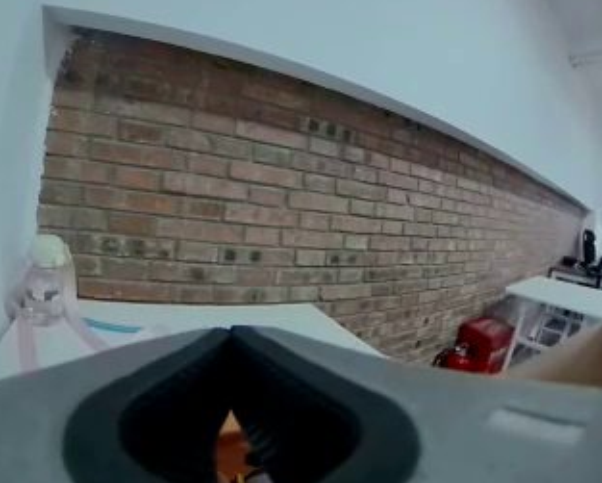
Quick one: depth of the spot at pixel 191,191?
70.3 cm
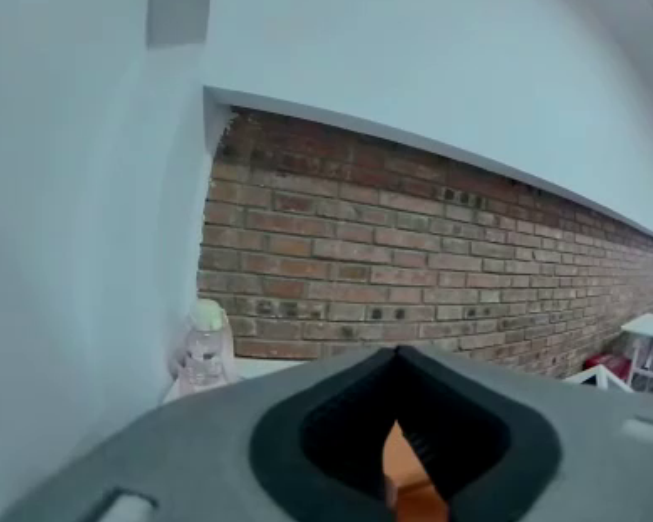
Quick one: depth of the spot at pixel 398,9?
52.6 cm
